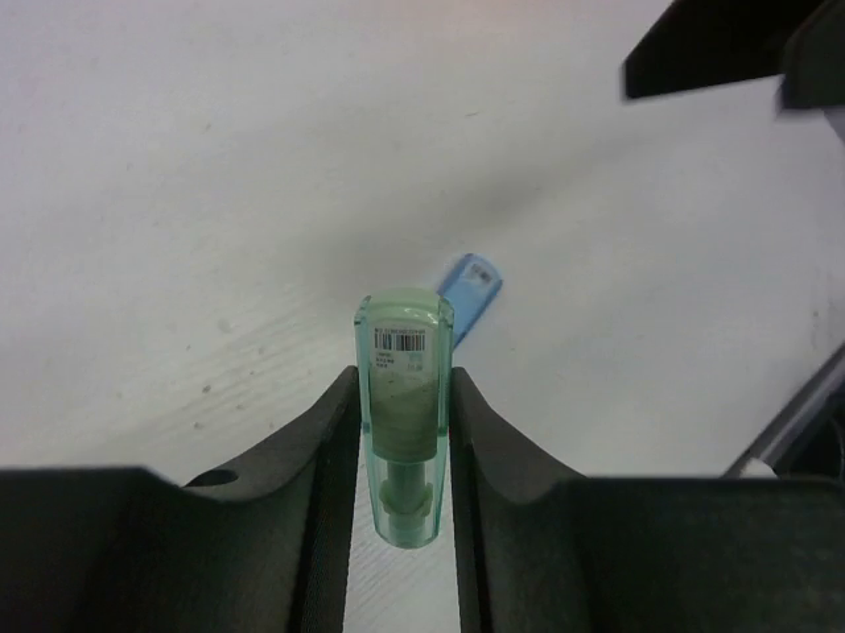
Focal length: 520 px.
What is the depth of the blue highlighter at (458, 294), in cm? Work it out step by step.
Real size ≈ 2.6 cm
Edge pixels: (442, 282), (482, 312)
Size in pixels = √((482 − 442)² + (312 − 282)²) = 50 px
Distance = focal length × real size ÷ size in pixels = 520 × 2.6 ÷ 50 = 27.0 cm
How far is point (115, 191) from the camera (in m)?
0.233
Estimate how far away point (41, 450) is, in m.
0.192
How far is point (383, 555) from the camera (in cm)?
22.5
